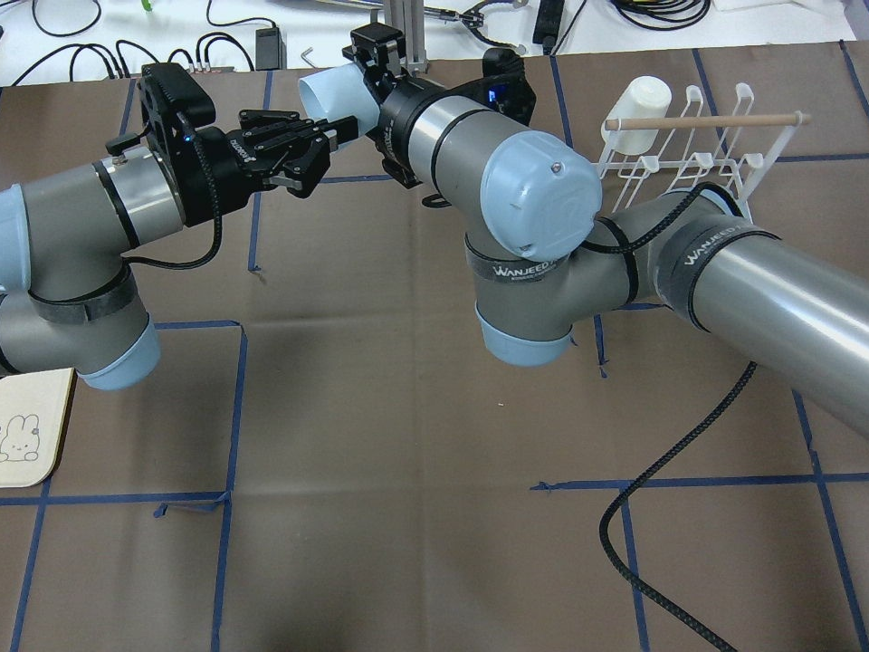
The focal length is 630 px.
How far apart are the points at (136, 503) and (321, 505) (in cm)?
23.7
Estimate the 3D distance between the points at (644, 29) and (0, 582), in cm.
134.8
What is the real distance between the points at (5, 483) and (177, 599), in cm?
28.2
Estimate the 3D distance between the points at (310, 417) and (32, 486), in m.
0.36
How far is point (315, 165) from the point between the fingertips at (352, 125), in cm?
8.2
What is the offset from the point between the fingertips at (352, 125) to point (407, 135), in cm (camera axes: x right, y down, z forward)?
5.3, 4.0, -9.9
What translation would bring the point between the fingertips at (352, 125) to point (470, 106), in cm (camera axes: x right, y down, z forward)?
9.9, 3.0, -13.9
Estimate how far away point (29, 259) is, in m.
0.48
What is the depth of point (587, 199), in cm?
41.2
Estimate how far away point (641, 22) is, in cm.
120.5
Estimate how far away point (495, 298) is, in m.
0.48
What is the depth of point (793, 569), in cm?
73.0
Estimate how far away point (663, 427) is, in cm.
80.7
